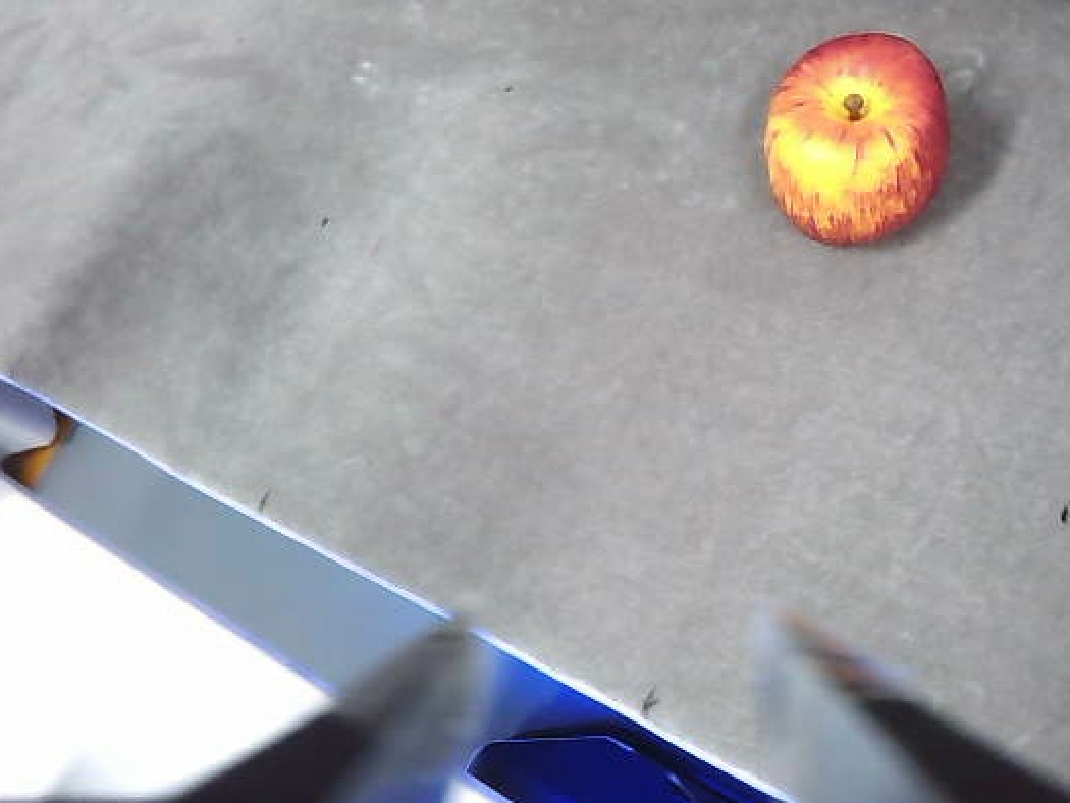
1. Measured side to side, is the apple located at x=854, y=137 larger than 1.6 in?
Yes
